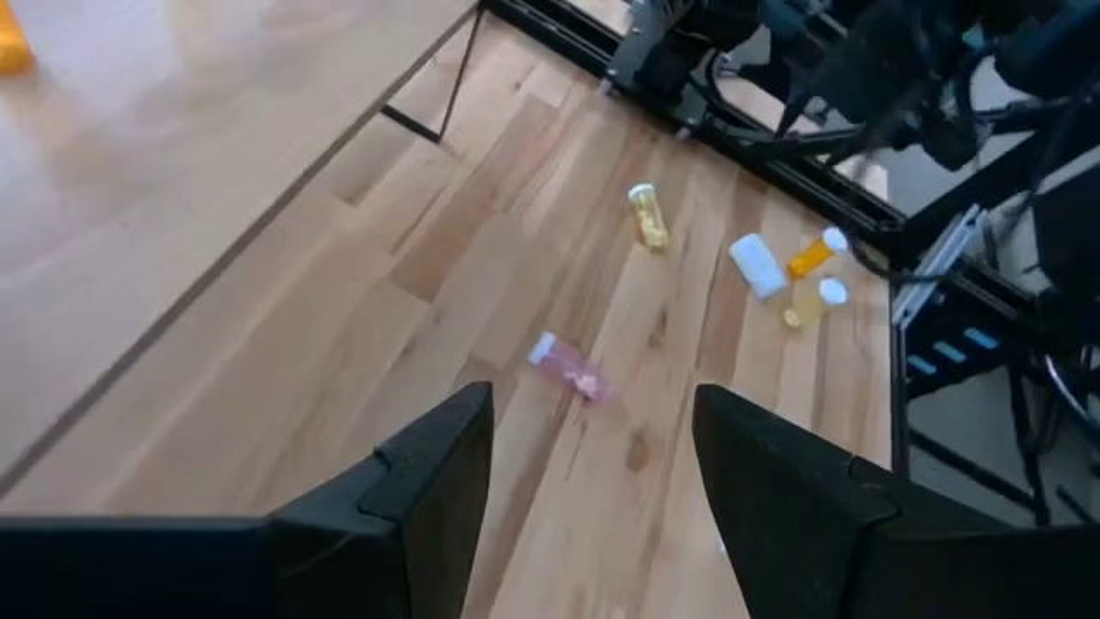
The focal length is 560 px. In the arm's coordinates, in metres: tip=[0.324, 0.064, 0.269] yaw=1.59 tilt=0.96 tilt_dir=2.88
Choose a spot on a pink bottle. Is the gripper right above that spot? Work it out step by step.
Pink bottle: at (556, 355)
Where the gripper would land: (402, 579)
Error right in the picture ~ 0.095 m
Error up in the picture ~ 0.165 m
Picture right, in the arm's axes = (cos(yaw), sin(yaw)) = (cos(1.59), sin(1.59)) = (-0.019, 1.000)
Picture up, in the arm's axes = (-sin(yaw), cos(yaw)) = (-1.000, -0.019)
Move = error right * picture right + error up * picture up = 0.095 * (-0.019, 1.000) + 0.165 * (-1.000, -0.019) = (-0.167, 0.092) m
Goal = tip + move = (0.324, 0.064) + (-0.167, 0.092) = (0.157, 0.156) m
Length of the move = sqrt((-0.167)**2 + 0.092**2) = 0.191 m
Lined up (within 0.02 m)? 0.191 >= 0.02, so no
